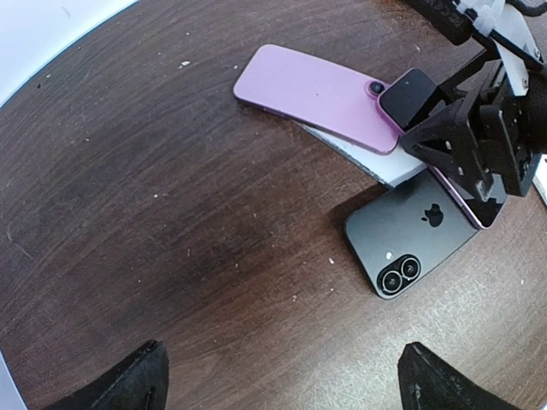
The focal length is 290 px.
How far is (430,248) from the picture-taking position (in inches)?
8.03

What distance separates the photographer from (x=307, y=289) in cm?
20.9

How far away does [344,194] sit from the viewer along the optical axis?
22.5 centimetres

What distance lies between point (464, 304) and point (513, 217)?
0.103 meters

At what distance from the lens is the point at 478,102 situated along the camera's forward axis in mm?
124

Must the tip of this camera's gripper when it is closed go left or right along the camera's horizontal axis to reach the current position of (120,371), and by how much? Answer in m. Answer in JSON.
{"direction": "left", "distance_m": 0.049}

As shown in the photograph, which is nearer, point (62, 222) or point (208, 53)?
point (62, 222)

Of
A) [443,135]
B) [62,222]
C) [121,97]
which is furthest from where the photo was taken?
[121,97]

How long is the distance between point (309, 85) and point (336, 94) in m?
0.024

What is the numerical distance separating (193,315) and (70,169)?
0.629ft

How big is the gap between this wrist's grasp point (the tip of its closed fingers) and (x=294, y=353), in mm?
118

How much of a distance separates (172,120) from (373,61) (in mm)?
206

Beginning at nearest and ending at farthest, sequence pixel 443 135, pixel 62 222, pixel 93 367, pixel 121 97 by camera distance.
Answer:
pixel 443 135 → pixel 93 367 → pixel 62 222 → pixel 121 97

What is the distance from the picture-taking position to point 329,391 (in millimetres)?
192

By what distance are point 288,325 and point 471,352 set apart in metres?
0.165

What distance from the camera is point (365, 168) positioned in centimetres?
22.4

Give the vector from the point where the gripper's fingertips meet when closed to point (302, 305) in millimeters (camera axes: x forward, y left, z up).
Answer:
(114, -15, -15)

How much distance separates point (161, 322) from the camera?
205 mm

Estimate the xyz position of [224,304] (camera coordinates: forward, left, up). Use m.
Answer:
(0.208, 0.043, -0.068)

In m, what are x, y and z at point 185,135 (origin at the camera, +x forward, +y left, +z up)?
(0.238, 0.084, 0.069)

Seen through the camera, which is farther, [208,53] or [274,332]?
[208,53]

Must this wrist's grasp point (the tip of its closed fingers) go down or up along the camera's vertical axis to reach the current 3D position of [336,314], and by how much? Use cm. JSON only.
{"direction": "down", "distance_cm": 2.3}

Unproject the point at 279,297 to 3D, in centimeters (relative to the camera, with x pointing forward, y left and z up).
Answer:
(20.8, 0.1, -6.2)

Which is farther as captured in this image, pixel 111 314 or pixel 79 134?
pixel 79 134

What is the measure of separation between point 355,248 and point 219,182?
0.388ft

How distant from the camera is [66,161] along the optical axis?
237 millimetres

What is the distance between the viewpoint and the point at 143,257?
0.216 meters
